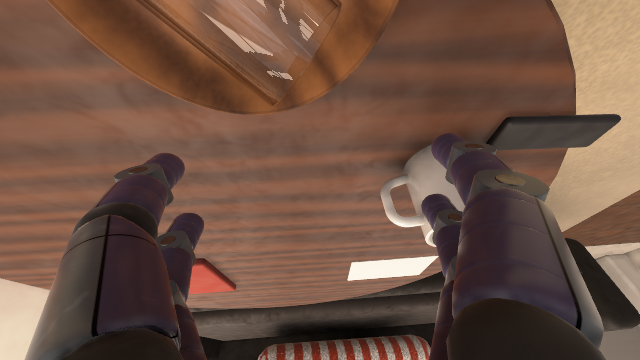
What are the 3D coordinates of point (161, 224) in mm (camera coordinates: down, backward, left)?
(71, -361, 253)

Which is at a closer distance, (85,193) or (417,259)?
(85,193)

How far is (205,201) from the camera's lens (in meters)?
0.32

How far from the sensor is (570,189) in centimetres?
124.2

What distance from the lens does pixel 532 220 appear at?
0.06 metres

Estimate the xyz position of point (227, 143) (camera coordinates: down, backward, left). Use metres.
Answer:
(-0.039, -0.241, 0.099)

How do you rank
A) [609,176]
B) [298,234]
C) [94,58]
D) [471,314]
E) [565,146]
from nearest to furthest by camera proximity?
[471,314], [94,58], [565,146], [298,234], [609,176]

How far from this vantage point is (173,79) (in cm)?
15.1

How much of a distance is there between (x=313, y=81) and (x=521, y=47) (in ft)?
0.57

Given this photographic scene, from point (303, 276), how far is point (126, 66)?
60.0 centimetres

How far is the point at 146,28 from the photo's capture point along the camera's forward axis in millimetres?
142

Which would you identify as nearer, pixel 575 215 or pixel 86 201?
pixel 86 201

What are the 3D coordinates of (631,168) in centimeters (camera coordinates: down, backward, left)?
(-5.7, -112.6, -154.8)

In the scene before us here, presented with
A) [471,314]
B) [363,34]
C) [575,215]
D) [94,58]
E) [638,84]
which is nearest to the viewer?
[471,314]

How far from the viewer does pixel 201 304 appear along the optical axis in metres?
0.80

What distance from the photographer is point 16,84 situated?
180 millimetres

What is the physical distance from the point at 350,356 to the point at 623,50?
4.697 feet

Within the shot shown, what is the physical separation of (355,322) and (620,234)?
243.1 centimetres

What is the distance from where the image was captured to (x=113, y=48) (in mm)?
130

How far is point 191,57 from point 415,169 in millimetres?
239

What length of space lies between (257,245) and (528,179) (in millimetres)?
437

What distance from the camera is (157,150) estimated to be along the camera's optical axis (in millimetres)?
242

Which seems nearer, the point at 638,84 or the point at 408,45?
the point at 408,45
